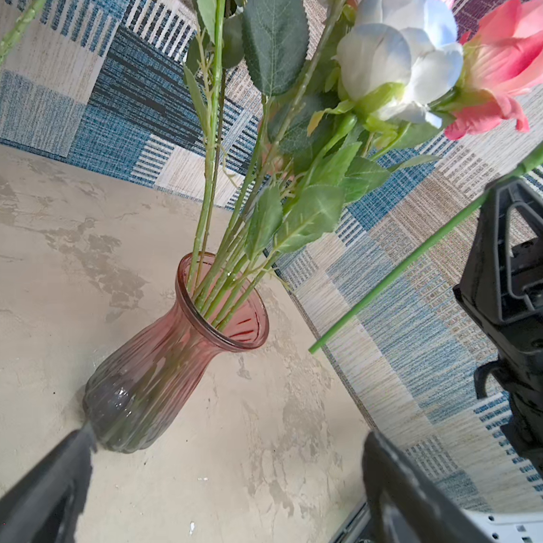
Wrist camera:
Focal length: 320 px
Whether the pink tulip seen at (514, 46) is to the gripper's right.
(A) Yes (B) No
A
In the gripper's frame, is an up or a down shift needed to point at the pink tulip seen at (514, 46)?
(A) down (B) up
B
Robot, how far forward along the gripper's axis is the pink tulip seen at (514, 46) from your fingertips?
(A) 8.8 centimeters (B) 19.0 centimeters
B
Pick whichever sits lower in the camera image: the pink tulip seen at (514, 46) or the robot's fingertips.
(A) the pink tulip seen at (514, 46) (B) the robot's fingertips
B
